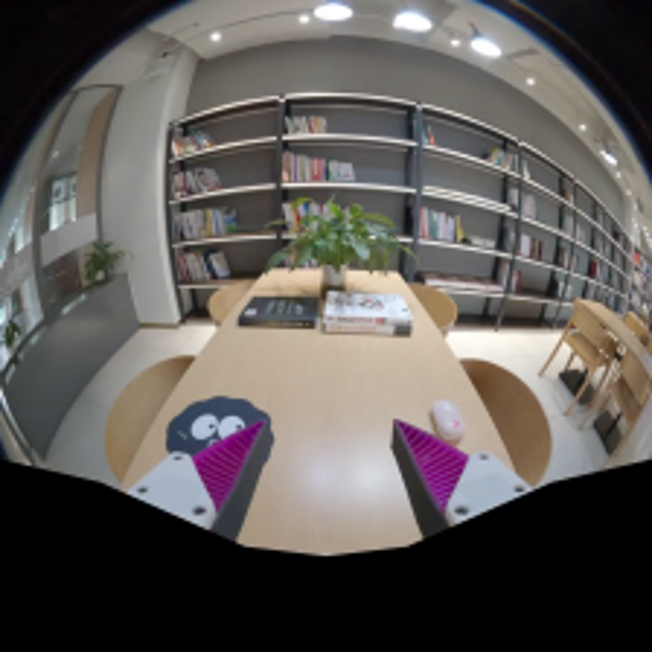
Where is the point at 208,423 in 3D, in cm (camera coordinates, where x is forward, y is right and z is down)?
(42.9, -22.9, 19.0)

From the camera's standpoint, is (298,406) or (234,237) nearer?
(298,406)

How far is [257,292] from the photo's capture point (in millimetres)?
1039

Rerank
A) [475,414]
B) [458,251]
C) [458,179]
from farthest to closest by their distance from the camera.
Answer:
1. [458,251]
2. [458,179]
3. [475,414]

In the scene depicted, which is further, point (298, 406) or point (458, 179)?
point (458, 179)

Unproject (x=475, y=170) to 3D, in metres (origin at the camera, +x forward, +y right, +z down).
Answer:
(1.810, 1.465, -1.520)

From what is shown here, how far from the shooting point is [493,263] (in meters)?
2.283

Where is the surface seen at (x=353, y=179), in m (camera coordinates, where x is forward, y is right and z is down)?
(1.922, 0.233, -1.254)

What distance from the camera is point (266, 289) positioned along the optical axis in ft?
3.484

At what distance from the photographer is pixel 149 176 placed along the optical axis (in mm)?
1586

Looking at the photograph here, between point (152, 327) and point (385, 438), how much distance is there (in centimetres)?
278.3

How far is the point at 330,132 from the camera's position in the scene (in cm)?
177.8

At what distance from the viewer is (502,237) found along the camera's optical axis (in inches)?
81.09

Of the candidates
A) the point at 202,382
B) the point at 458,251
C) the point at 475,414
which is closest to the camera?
the point at 475,414

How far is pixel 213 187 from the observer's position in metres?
1.918

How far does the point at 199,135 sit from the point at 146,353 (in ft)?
6.828

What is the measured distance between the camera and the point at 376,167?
1922 millimetres

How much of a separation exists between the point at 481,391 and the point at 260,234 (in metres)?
1.995

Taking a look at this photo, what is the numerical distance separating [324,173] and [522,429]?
7.008ft

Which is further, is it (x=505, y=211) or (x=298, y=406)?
(x=505, y=211)

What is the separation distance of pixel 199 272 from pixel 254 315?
187.3 cm

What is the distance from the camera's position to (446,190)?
5.650 ft

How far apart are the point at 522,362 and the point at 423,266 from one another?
1368 millimetres
